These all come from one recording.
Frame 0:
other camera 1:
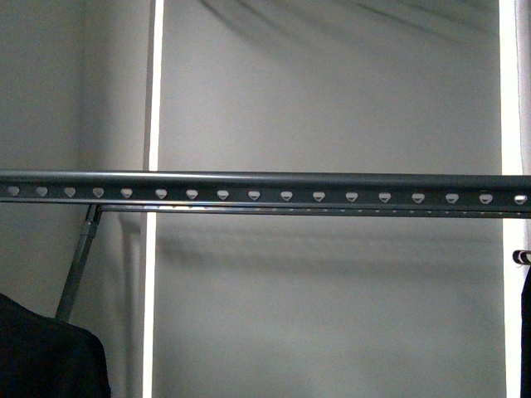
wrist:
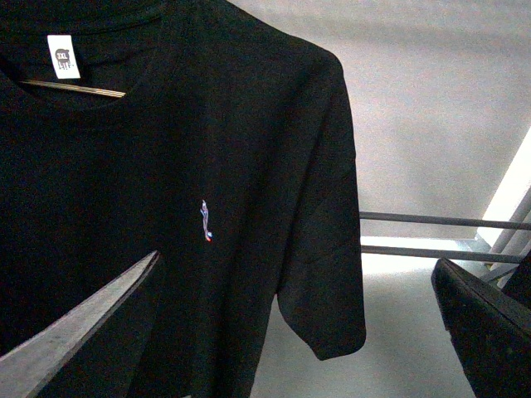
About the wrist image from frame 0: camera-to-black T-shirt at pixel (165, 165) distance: 27.3 cm.
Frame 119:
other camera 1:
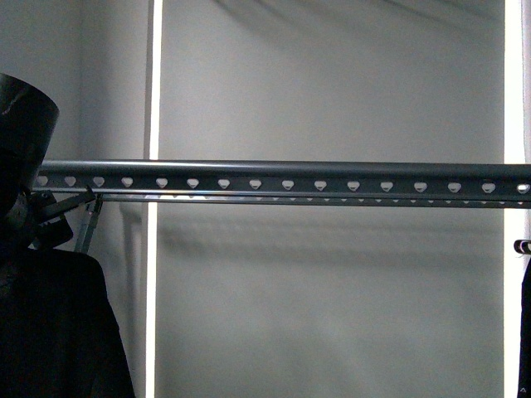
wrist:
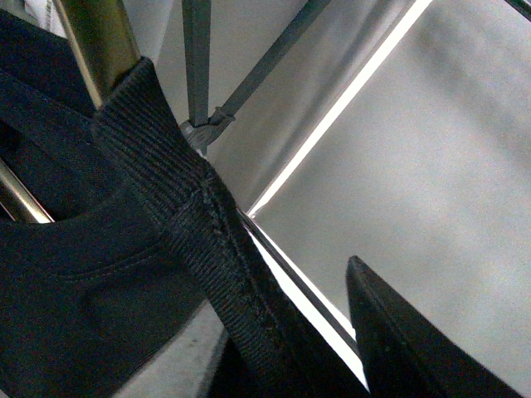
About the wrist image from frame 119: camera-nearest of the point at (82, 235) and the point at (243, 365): The point at (243, 365).
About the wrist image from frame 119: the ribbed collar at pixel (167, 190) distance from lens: 6.1 cm.
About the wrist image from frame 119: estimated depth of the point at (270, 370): 6.2 cm.
